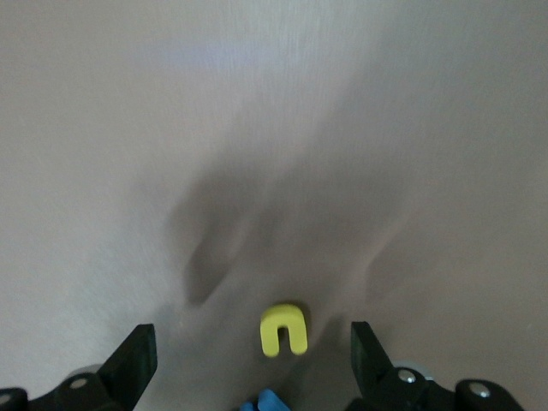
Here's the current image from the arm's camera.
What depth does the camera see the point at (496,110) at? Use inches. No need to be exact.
6
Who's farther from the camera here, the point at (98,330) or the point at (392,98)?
point at (98,330)
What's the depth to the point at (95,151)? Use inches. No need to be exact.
6
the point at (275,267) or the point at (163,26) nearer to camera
point at (163,26)
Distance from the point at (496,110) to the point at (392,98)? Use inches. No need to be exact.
2
